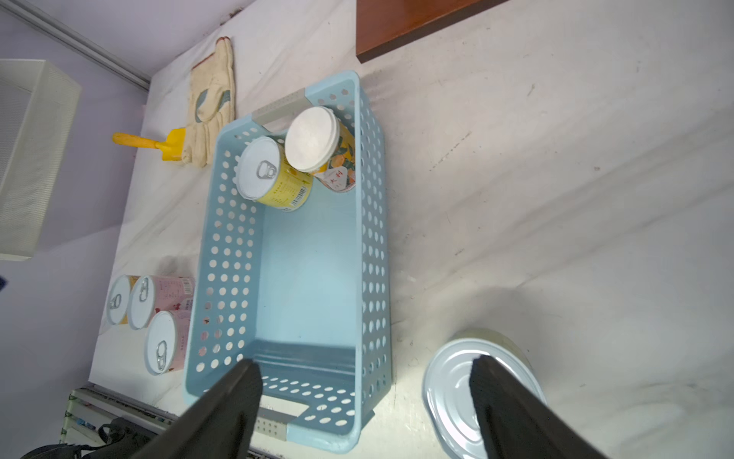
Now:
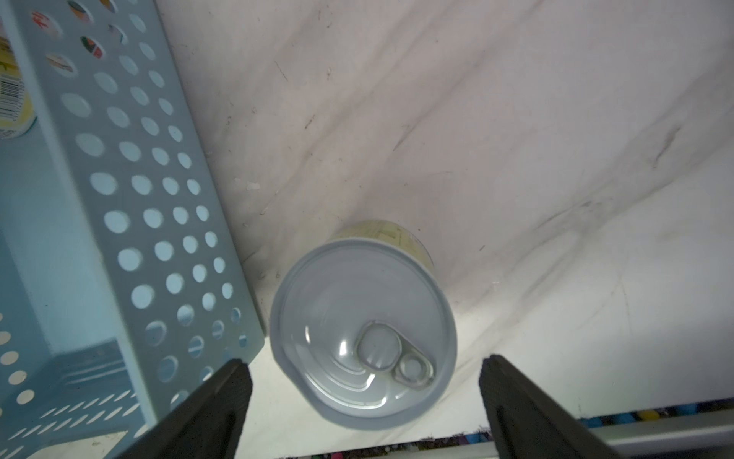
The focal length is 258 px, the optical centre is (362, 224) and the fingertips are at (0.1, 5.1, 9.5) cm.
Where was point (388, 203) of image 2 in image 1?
[506, 322]
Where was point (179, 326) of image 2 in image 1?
[367, 353]
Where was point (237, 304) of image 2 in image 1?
[385, 352]
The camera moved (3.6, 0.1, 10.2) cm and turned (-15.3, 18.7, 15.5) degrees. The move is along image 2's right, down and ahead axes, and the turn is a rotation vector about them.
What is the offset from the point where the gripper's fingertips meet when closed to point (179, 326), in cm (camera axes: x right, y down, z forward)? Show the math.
Match in image 1: (367, 353)
Lens distortion: small
Without the rotation = (367, 353) rotated by (15.3, -18.7, -15.5) degrees = (308, 283)
Parallax in x = 308 - 179 = 129 px
Pixels from centre = 308 - 362 = -54 px
Depth = (focal length · move right - pixels from centre · move ahead) / parallax = (258 · 3.6 - (-54) · 10.2) / 129 = (928.8 - (-550.8)) / 129 = 1479.6 / 129 = 11.5 cm
Right of the camera ≈ -8.2 cm
Down from the camera ≈ 4.3 cm
From the fingertips = (right, down, depth) - fingertips = (-8.2, 4.3, 11.5) - (0.1, 5.1, 9.5) = (-8.3, -0.8, 2.0) cm
Between the fingers? no
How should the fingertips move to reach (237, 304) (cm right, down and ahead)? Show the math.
Match in image 1: (385, 352)
Lens distortion: small
Without the rotation = (385, 352) rotated by (15.3, -18.7, -15.5) degrees = (324, 277)
Parallax in x = 324 - 237 = 87 px
Pixels from centre = 324 - 362 = -38 px
Depth = (focal length · move right - pixels from centre · move ahead) / parallax = (258 · 3.6 - (-38) · 10.2) / 87 = (928.8 - (-387.6)) / 87 = 1316.4 / 87 = 15.1 cm
Right of the camera ≈ -7.4 cm
Down from the camera ≈ 4.4 cm
From the fingertips = (right, down, depth) - fingertips = (-7.4, 4.4, 15.1) - (0.1, 5.1, 9.5) = (-7.5, -0.7, 5.6) cm
Between the fingers? no
